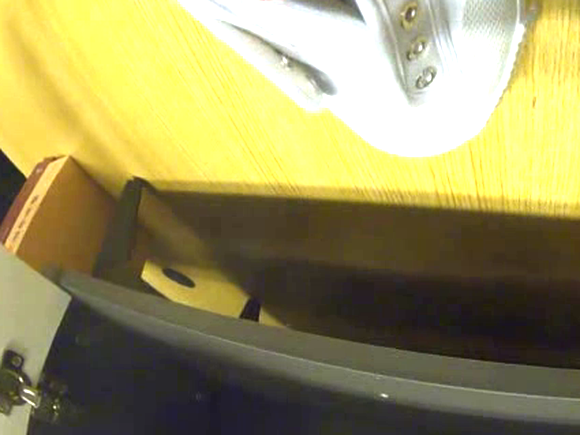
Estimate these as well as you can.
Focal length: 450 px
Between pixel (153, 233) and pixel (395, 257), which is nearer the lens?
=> Pixel (395, 257).
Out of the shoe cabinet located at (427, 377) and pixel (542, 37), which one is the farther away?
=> The shoe cabinet located at (427, 377).
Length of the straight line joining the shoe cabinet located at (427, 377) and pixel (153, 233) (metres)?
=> About 0.415 m.
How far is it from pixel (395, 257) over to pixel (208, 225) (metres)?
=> About 0.193 m.
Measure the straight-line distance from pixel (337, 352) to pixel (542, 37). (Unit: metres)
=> About 0.194 m.
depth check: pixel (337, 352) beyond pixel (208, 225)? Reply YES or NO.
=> NO.
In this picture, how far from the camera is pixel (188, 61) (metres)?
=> About 0.256 m.
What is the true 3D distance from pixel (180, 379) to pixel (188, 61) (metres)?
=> About 0.394 m.
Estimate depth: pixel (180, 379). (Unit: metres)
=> About 0.483 m.
